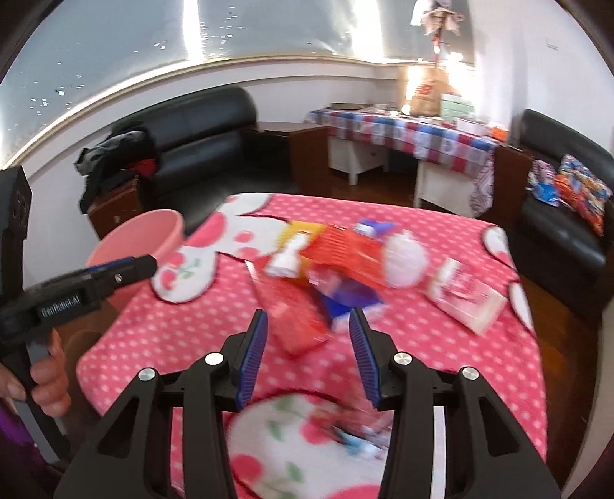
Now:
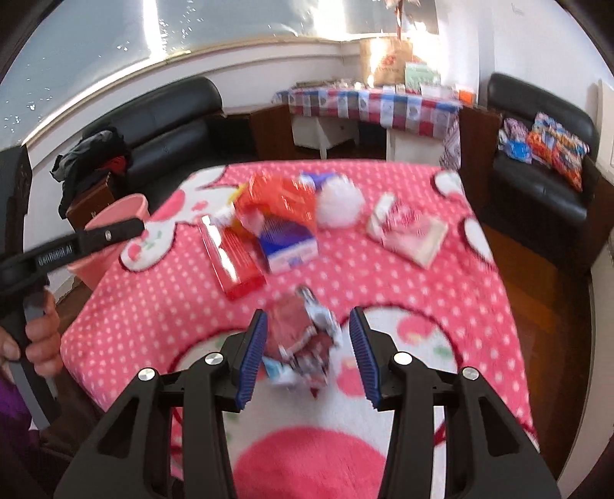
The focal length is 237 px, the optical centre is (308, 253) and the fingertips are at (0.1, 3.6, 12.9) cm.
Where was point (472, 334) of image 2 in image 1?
[510, 398]
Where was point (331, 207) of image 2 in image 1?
[396, 266]
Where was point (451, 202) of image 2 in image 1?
[499, 263]
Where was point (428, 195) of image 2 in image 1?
[478, 254]
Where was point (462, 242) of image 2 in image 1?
[508, 307]
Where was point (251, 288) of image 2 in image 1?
[313, 348]
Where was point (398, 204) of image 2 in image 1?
[461, 272]
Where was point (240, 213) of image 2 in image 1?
[309, 269]
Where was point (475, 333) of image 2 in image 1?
[512, 398]
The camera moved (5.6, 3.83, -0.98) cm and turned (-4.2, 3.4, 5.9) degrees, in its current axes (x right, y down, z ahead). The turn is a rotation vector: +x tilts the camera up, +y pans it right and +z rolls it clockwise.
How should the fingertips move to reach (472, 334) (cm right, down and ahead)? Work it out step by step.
Same point in image 1: (510, 398)
Lens distortion: too large to triangulate
Depth by eye ≈ 15.7 cm
Right of the camera ≈ 14.0 cm
Down from the camera ≈ 6.9 cm
From the fingertips = (right, down, depth) - fingertips = (14.0, 6.9, 15.7) - (0.1, 3.6, 12.9) = (13.9, 3.3, 2.8) cm
Between the fingers? no
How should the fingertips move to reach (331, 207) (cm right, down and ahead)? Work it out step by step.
Same point in image 1: (396, 266)
Lens distortion: too large to triangulate
Depth by eye ≈ 25.7 cm
Right of the camera = (x - centre x) × depth / focal length = (331 - 308) × 25.7 / 237 = 2.5 cm
Down from the camera = (y - centre y) × depth / focal length = (207 - 253) × 25.7 / 237 = -5.0 cm
From the fingertips = (right, down, depth) - fingertips = (2.5, -5.0, 25.7) - (0.1, 3.6, 12.9) = (2.4, -8.6, 12.8) cm
Between the fingers? no
